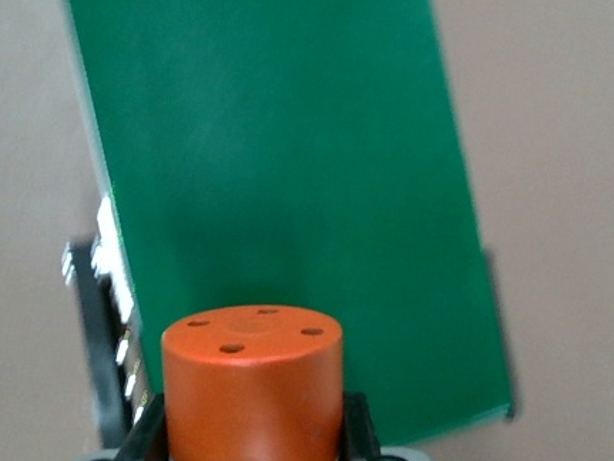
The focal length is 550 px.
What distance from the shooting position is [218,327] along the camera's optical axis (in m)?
0.15

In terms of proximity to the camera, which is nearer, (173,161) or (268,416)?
(268,416)

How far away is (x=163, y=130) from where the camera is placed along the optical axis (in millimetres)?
217

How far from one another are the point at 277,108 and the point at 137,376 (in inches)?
4.86

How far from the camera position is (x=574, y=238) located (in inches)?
12.98

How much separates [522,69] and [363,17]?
0.14 metres

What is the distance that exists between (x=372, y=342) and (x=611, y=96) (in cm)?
22.3

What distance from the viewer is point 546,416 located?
1.081 feet

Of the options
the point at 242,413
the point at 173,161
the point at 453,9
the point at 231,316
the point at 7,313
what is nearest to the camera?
the point at 242,413

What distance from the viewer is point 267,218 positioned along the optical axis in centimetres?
22.7

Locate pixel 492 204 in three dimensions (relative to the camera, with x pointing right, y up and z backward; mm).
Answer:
(106, 15, -320)

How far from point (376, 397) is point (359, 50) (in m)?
0.15

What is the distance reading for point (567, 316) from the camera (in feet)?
1.08

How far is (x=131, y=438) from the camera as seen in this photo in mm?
133

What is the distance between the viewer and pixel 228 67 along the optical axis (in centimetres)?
22.1

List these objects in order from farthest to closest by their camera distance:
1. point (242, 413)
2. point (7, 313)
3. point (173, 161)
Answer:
point (7, 313) → point (173, 161) → point (242, 413)

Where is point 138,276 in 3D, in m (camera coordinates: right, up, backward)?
(-0.067, -0.018, -0.219)

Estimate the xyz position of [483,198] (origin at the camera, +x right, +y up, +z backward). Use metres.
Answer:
(0.101, 0.019, -0.319)

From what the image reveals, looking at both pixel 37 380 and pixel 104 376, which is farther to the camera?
pixel 37 380

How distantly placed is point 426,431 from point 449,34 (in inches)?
8.39

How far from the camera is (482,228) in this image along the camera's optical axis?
1.047ft

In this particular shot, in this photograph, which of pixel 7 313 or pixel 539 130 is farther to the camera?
pixel 539 130
